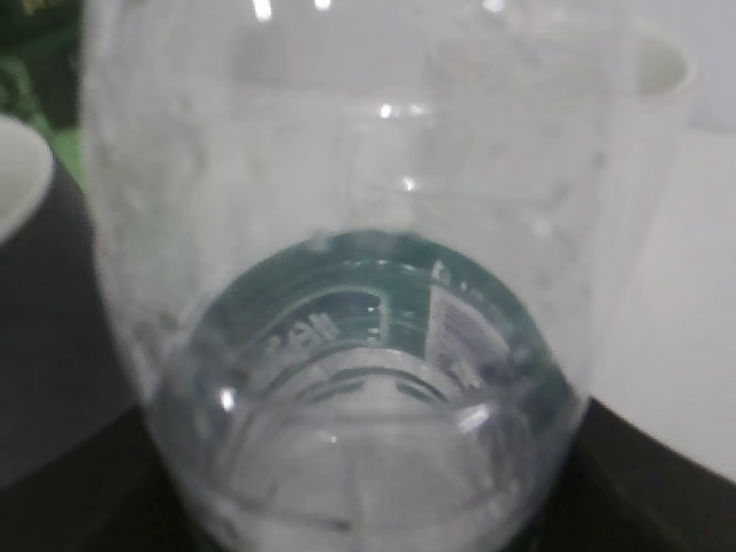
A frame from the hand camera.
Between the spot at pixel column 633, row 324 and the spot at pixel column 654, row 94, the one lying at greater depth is the spot at pixel column 654, row 94.
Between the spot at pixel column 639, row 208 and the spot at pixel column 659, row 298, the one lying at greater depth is the spot at pixel column 639, row 208.
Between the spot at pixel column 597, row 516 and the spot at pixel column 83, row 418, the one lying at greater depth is the spot at pixel column 83, row 418.
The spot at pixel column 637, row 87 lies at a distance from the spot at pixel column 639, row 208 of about 8.9 cm.
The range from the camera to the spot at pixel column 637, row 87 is 28.9 cm.
